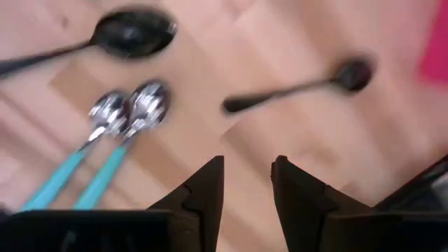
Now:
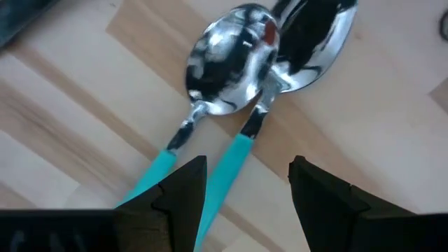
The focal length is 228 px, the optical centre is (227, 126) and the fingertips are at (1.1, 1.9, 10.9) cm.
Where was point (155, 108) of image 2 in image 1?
[72, 128]
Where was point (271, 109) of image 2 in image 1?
[139, 135]
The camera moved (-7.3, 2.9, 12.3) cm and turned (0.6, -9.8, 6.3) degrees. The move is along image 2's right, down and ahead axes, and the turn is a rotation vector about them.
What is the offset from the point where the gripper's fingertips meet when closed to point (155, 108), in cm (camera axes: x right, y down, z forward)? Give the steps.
In image 1: (72, 128)
Lens distortion: small
With the camera's turn undone = (72, 128) rotated by (-0.6, 9.8, -6.3) degrees = (125, 144)
Shift in y = 144 − 108 = 36 px
Pixels from centre = 144 − 126 = 18 px
Depth = (focal length × move down − pixels from centre × move ahead) ÷ shift = (228 × 2.9 − 18 × 12.3) ÷ 36 = (661.2 − 221.4) ÷ 36 = 439.8 ÷ 36 = 12.2 cm
Right of the camera = (x − centre x) × depth ÷ focal length = (155 − 227) × 12.2 ÷ 228 = -3.9 cm
Down from the camera = (y − centre y) × depth ÷ focal length = (108 − 126) × 12.2 ÷ 228 = -1.0 cm
Offset = (right, down, depth) − fingertips = (-3.9, -1.0, 12.2) − (1.1, 1.9, 10.9) = (-5.0, -2.9, 1.3) cm
If I closed now, would that point be between the fingertips? no
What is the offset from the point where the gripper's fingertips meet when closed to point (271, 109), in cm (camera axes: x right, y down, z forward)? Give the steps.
In image 1: (139, 135)
Lens distortion: small
With the camera's turn undone = (139, 135) rotated by (-0.6, 9.8, -6.3) degrees = (183, 144)
Shift in x = 183 − 271 = -88 px
Pixels from centre = 183 − 227 = -44 px
Depth = (focal length × move right − pixels from centre × move ahead) ÷ shift = (228 × (-7.3) − (-44) × 12.3) ÷ (-88) = (-1664.4 − (-541.2)) ÷ (-88) = -1123.2 ÷ (-88) = 12.8 cm
Right of the camera = (x − centre x) × depth ÷ focal length = (271 − 227) × 12.8 ÷ 228 = 2.5 cm
Down from the camera = (y − centre y) × depth ÷ focal length = (109 − 126) × 12.8 ÷ 228 = -1.0 cm
Offset = (right, down, depth) − fingertips = (2.5, -1.0, 12.8) − (1.1, 1.9, 10.9) = (1.4, -2.9, 1.9) cm
If I closed now, would that point be between the fingertips? no
